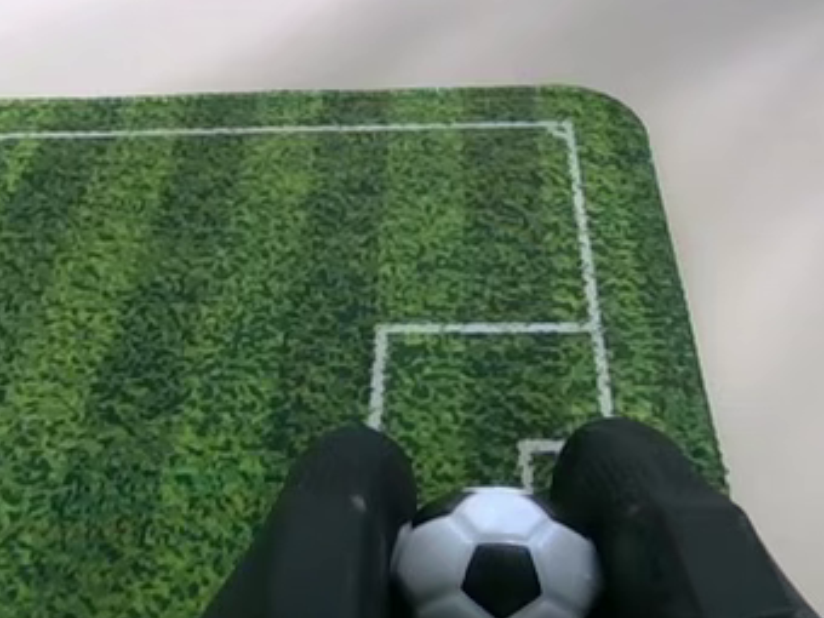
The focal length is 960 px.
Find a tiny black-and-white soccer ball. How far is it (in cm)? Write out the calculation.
Location: (495, 599)
Opposite edges: (408, 607), (590, 607)
Apparent size = 590 - 408 = 182 px
Real size ≈ 1.5 cm
Distance = focal length · real size / apparent size = 960 · 1.5 / 182 = 7.9 cm
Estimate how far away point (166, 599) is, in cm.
10.3
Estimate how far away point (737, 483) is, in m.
0.114
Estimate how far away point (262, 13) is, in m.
0.210
